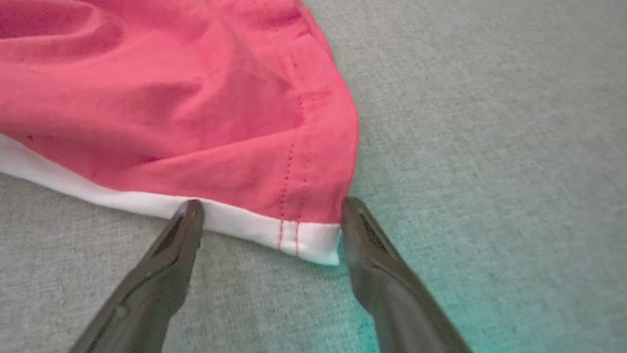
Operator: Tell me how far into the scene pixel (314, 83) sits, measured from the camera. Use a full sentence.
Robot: The z-distance from the camera to pixel (314, 83) is 13.5 cm.
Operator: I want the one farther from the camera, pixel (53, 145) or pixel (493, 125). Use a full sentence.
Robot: Depth comparison of pixel (53, 145) and pixel (493, 125): the farther is pixel (493, 125).
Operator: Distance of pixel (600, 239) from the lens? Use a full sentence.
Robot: Pixel (600, 239) has a depth from the camera of 11.8 cm.
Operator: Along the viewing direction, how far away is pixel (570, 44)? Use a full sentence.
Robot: In this image, the depth of pixel (570, 44) is roughly 18.1 cm.
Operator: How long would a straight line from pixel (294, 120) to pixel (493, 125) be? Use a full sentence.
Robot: The real-world distance between pixel (294, 120) and pixel (493, 125) is approximately 7.7 cm.
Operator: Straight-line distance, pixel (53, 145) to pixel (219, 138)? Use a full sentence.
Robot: The estimated distance from pixel (219, 138) to pixel (53, 145) is 5.9 cm.
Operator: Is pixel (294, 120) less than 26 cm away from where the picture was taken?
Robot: Yes.
